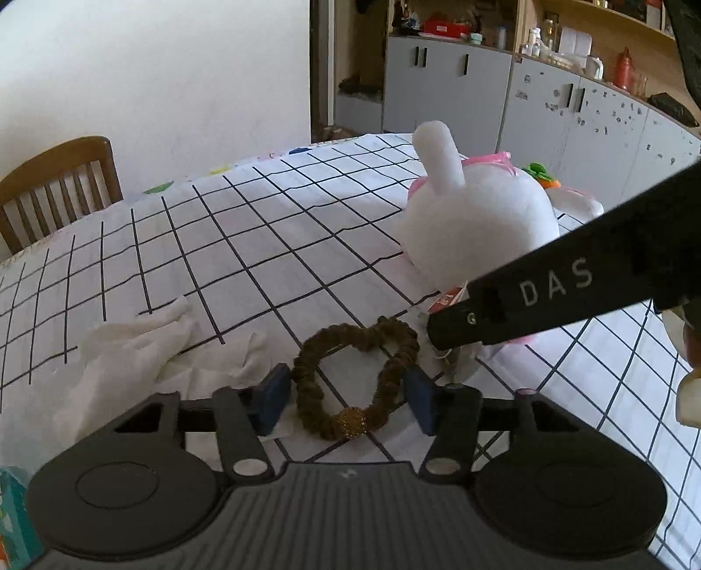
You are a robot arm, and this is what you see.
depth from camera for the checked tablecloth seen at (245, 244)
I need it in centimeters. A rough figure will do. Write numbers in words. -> twenty-five centimetres
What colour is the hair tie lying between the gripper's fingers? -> The hair tie is brown.
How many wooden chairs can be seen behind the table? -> There is one wooden chair.
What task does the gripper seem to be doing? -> Picking up a hair tie
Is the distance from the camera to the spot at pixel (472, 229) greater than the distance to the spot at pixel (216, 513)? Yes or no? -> yes
